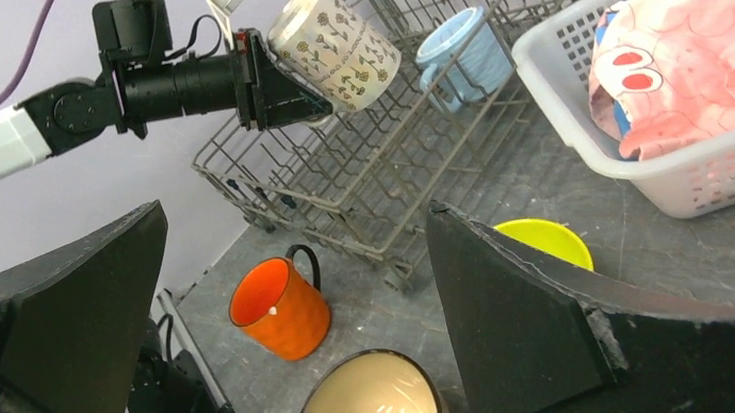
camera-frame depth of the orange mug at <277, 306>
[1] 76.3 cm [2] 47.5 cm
2
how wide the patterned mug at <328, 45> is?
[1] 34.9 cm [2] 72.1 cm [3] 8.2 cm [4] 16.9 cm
3
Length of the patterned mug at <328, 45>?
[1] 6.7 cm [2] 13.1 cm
2
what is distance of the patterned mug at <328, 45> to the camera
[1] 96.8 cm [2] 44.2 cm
2
